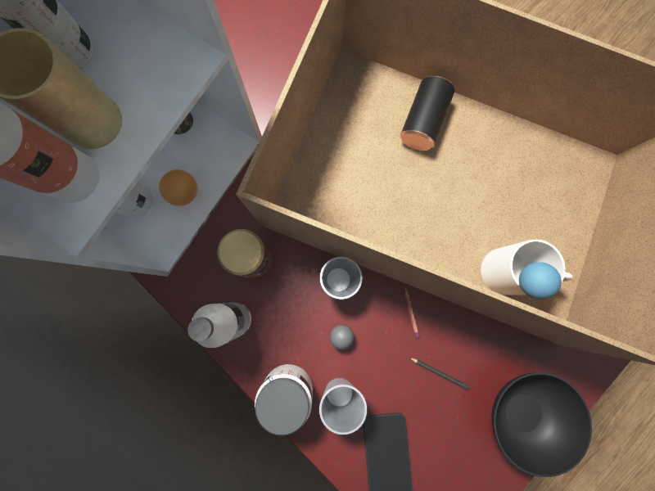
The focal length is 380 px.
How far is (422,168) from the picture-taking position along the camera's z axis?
732 mm

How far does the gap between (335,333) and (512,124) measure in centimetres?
53.5

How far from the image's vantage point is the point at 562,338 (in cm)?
59.9

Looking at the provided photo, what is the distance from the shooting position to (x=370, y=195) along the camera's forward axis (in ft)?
2.372

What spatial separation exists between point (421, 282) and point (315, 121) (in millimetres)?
372

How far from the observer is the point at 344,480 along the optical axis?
2.156 ft

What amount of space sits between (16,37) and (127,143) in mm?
131

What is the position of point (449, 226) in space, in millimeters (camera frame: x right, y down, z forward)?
(233, -37, 719)

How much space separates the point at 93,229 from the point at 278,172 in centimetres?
30.6

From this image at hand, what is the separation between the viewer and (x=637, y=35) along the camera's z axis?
172.0cm

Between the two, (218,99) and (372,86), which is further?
(372,86)

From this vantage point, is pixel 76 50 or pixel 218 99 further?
pixel 218 99

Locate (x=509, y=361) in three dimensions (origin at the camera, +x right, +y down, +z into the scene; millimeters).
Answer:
(333, 212, 691)

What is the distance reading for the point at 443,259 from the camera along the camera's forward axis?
0.710 m

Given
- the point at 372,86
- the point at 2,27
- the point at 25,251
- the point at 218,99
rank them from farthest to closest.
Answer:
the point at 372,86, the point at 218,99, the point at 2,27, the point at 25,251

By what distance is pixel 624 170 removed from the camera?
707 millimetres

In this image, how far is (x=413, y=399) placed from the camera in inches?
26.69

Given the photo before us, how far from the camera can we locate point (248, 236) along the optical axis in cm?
59.9

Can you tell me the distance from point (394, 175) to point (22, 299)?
677mm

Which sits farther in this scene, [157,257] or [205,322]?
[157,257]

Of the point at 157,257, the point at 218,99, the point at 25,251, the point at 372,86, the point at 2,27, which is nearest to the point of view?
the point at 25,251

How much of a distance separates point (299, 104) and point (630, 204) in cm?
59.3

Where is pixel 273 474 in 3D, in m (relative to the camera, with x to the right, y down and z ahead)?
(-0.119, 0.502, 0.830)
